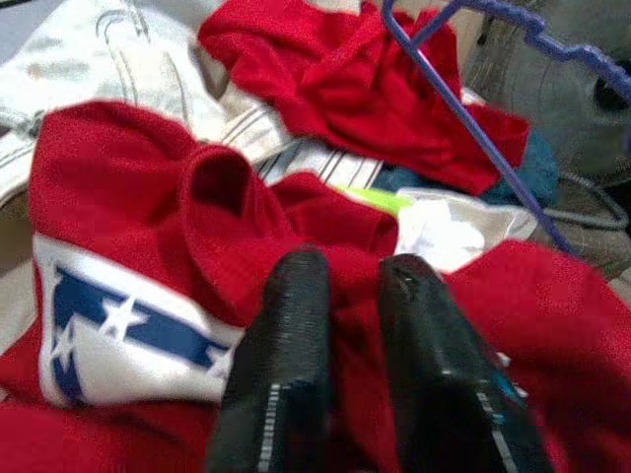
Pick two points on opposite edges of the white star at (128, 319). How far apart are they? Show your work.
True span ≈ 1.2 cm
Opposite edges: (105, 319), (146, 319)
Span in pixels = 146 - 105 = 41 px
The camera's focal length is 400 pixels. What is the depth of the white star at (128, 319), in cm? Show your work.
Distance from the camera = focal length × true span / span in pixels = 400 × 1.2 / 41 = 11.7 cm
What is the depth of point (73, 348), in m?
0.117
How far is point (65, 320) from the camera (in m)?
0.119
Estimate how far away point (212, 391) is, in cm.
10.9
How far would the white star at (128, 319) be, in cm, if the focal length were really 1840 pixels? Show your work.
Distance from the camera = focal length × true span / span in pixels = 1840 × 1.2 / 41 = 53.9 cm
